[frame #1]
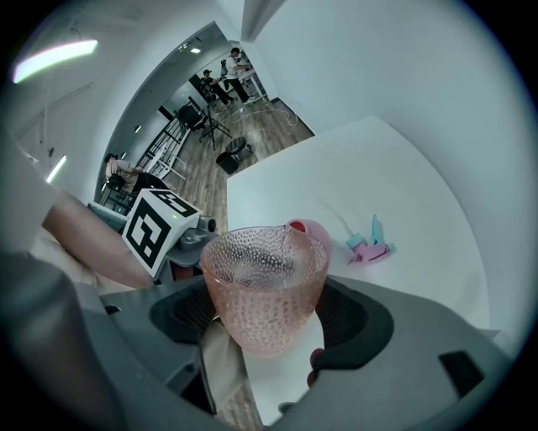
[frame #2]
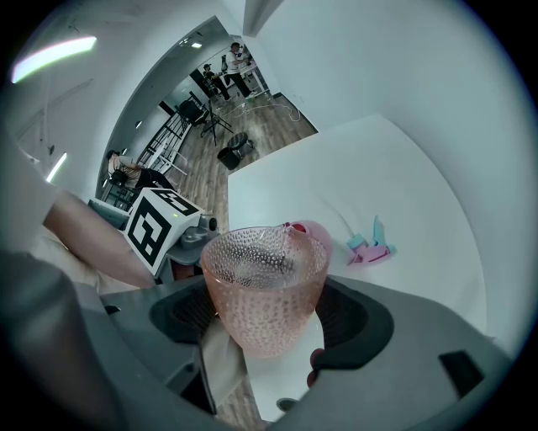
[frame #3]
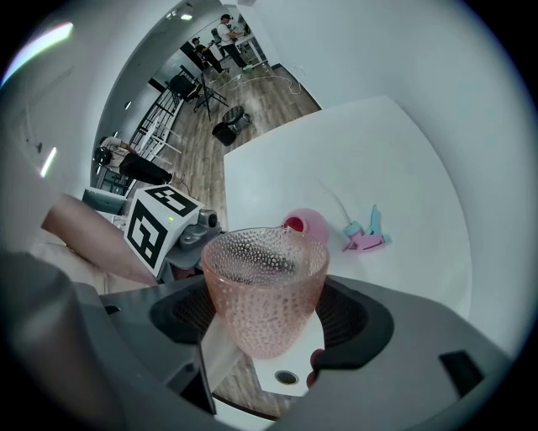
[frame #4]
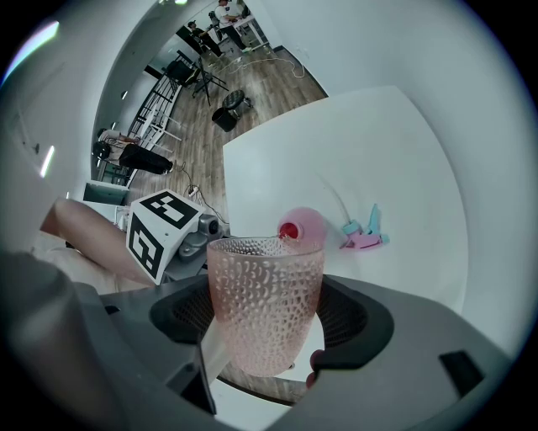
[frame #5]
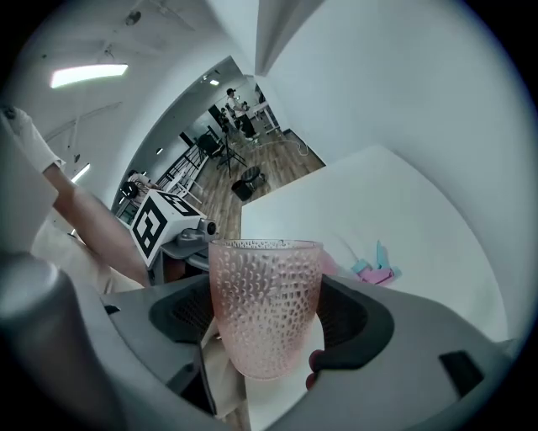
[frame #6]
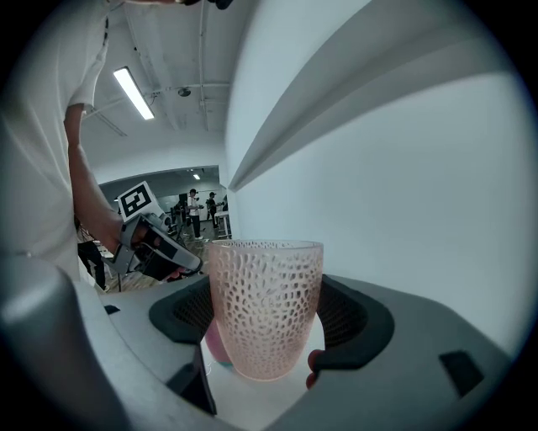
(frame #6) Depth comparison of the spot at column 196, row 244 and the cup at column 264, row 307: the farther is the spot at column 196, row 244.
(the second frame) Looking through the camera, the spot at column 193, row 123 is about 272.7 cm away.
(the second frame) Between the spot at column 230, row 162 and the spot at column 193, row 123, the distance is 241.0 cm.
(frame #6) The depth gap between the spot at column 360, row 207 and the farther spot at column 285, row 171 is 42.5 cm.
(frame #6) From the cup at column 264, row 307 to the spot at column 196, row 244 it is 405.6 cm.
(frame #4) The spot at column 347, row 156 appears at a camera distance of 24.0 cm.
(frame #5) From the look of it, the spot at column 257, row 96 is 321.8 cm from the camera.
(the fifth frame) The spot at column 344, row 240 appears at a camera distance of 26.1 cm.
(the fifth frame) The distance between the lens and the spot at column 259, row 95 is 317.4 cm.
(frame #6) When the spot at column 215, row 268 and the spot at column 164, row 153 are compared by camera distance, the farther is the spot at column 164, row 153.
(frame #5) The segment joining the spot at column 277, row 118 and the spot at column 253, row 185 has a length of 192.8 cm.
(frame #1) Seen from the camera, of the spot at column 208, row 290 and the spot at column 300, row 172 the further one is the spot at column 300, row 172.
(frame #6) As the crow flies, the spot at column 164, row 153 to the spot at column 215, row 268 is 396.9 cm.
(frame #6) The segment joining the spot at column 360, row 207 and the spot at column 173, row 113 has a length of 369.7 cm.
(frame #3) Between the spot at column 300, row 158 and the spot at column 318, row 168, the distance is 5.4 cm.
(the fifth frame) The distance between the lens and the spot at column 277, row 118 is 262.2 cm.
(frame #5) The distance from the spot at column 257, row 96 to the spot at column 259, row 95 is 7.2 cm.
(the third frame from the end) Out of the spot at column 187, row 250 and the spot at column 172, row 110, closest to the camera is the spot at column 187, row 250.
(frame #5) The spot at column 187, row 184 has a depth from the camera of 387.6 cm.
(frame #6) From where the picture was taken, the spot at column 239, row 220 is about 309.9 cm away.
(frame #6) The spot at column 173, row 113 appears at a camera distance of 207.4 cm.
